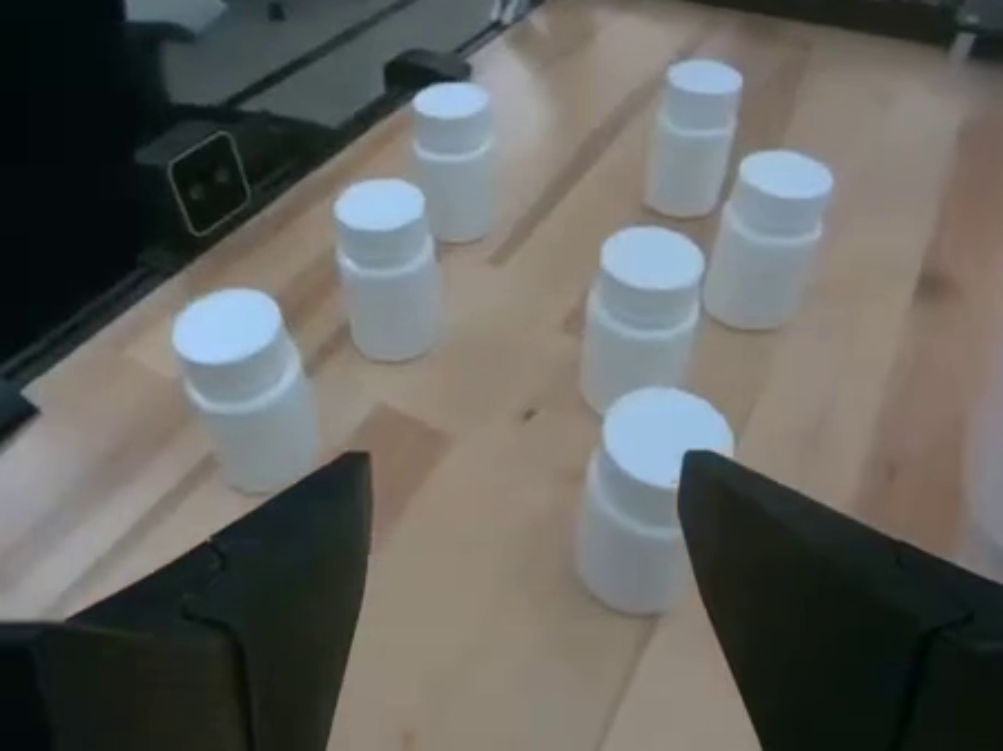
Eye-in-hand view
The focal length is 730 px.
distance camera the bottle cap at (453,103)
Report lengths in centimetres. 33.6 cm
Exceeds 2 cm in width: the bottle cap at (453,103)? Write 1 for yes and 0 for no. 1
